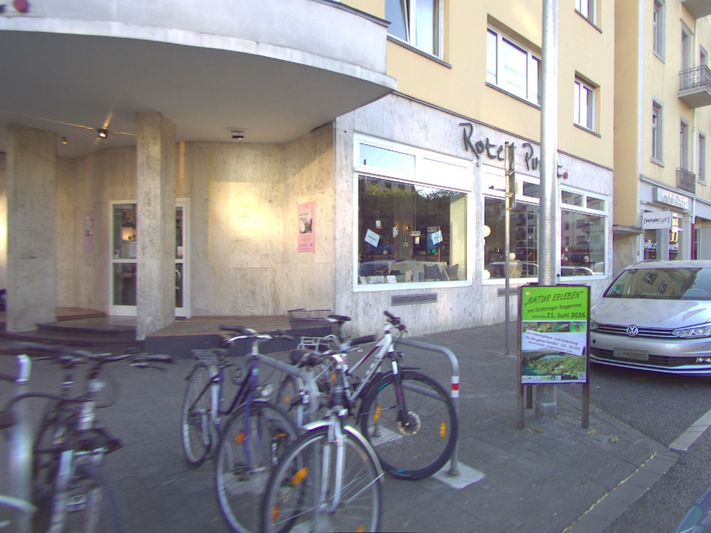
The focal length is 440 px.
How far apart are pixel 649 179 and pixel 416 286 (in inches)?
508

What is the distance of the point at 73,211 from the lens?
32.7ft

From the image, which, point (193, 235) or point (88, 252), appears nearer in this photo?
point (193, 235)

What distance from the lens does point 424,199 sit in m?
19.0

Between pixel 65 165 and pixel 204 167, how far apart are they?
389 centimetres

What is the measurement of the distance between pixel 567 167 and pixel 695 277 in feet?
21.2

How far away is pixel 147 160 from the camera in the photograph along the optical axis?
6.76m

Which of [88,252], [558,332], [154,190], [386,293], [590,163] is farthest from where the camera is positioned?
[590,163]

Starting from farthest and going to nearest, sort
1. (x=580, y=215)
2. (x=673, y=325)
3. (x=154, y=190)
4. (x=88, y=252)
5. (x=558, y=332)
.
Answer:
1. (x=580, y=215)
2. (x=88, y=252)
3. (x=558, y=332)
4. (x=154, y=190)
5. (x=673, y=325)

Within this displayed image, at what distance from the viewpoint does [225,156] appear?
838 centimetres

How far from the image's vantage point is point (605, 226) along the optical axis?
13946mm

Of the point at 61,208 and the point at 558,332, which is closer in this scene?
the point at 558,332

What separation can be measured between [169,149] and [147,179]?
2.08 feet

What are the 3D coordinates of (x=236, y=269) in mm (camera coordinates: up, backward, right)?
(-51, -8443, -2241)

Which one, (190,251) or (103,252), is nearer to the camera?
(190,251)

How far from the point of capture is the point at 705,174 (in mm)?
21250

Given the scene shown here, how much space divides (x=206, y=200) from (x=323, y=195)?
2.47 m

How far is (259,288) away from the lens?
849cm

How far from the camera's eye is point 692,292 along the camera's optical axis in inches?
236

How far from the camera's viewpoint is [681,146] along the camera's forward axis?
18.4 m

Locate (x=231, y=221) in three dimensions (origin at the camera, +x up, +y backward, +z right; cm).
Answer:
(81, -842, -234)

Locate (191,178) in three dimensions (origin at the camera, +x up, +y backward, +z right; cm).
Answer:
(159, -838, -307)

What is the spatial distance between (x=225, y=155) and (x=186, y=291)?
8.42ft
